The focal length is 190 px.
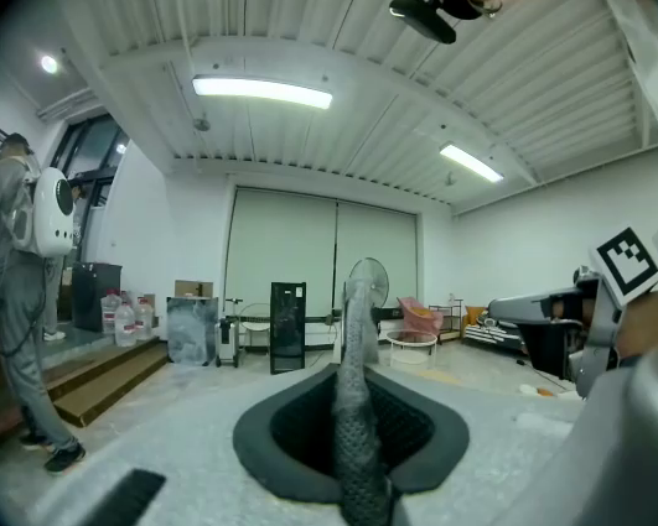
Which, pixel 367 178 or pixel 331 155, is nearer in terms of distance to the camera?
pixel 331 155

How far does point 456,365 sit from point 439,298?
5.592 feet

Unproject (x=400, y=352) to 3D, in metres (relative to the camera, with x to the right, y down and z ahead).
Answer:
(0.924, 1.164, 2.164)

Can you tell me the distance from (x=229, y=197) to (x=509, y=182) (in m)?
4.784

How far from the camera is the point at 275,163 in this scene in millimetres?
2831

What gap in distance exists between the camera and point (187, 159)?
2521 mm

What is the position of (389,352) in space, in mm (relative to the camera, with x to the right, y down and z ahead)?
(948, 1417, 2670)

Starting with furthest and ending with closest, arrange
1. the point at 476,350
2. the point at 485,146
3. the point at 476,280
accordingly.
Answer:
1. the point at 476,280
2. the point at 476,350
3. the point at 485,146

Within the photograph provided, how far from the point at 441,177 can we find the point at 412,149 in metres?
0.963

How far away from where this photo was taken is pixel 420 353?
2.072 m

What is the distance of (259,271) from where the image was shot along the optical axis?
2.891 m

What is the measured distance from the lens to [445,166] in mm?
2437

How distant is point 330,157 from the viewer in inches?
105.07

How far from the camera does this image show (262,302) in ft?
9.358

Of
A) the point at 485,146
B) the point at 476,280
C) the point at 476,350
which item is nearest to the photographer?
the point at 485,146

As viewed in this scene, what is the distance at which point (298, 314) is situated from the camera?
2022 mm

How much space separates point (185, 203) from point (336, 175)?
249.3cm

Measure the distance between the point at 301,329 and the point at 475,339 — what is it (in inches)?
112.42

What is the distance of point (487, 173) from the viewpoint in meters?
1.847

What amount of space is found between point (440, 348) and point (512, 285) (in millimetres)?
1734

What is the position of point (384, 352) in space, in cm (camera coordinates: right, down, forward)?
(86.6, 141.0, 267.1)

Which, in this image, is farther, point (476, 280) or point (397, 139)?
point (476, 280)

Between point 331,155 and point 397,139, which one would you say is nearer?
point 397,139
